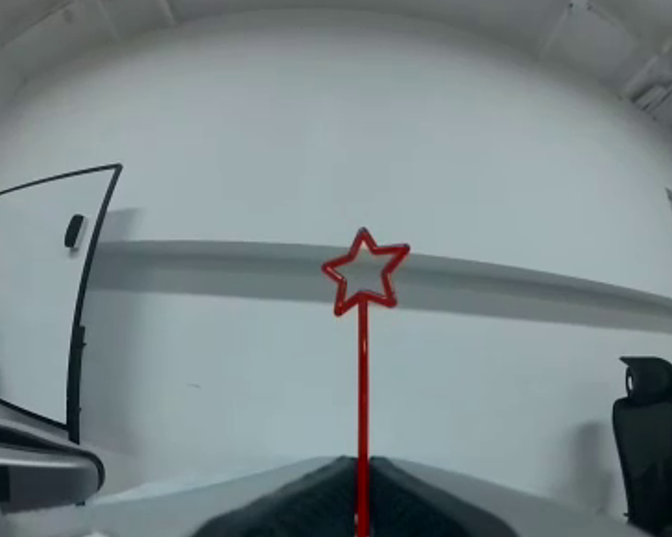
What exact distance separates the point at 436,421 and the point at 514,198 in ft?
3.015

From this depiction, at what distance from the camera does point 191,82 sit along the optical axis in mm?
1213

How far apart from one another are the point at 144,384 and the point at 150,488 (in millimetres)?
472

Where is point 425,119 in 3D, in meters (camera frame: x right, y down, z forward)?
(0.362, -0.643, 1.106)

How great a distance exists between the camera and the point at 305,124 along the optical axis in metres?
1.086

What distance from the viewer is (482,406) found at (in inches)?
34.39

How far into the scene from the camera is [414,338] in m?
0.961

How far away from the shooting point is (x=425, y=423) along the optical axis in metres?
0.861

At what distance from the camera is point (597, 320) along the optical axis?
38.47 inches

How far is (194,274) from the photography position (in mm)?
1042

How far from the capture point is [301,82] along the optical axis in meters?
1.177

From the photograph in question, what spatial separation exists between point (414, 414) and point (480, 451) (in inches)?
12.43

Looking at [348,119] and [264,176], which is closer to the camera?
[264,176]

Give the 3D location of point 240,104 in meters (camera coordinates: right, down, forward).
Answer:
(-0.412, -0.714, 1.136)

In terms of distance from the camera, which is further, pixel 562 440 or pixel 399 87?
pixel 399 87

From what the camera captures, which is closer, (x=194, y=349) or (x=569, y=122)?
(x=194, y=349)

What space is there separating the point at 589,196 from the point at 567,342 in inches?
27.42
